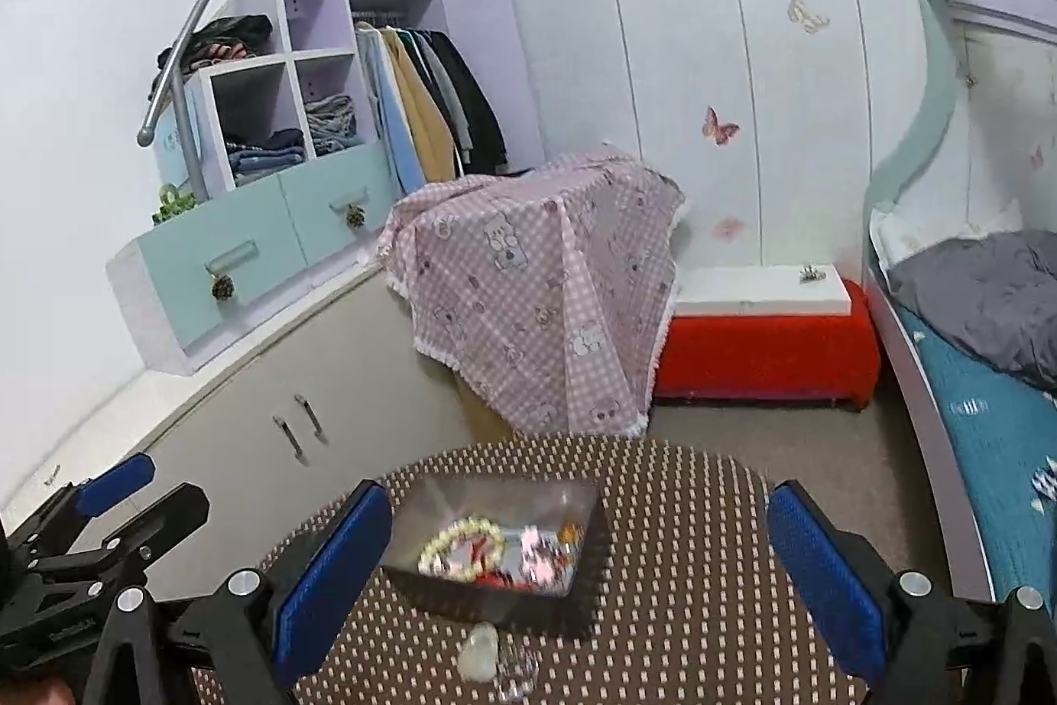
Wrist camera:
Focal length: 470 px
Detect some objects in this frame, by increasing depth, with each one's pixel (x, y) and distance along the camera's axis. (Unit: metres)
- beaded bracelet: [432, 560], 0.338 m
- pink toy figurine: [530, 540], 0.351 m
- gray plastic box: [432, 502], 0.355 m
- folded jeans: [280, 139], 0.858 m
- folded jeans: [329, 143], 1.004 m
- pink checkered cloth: [549, 290], 1.012 m
- white pillow: [896, 236], 1.192 m
- red storage bench: [797, 357], 1.321 m

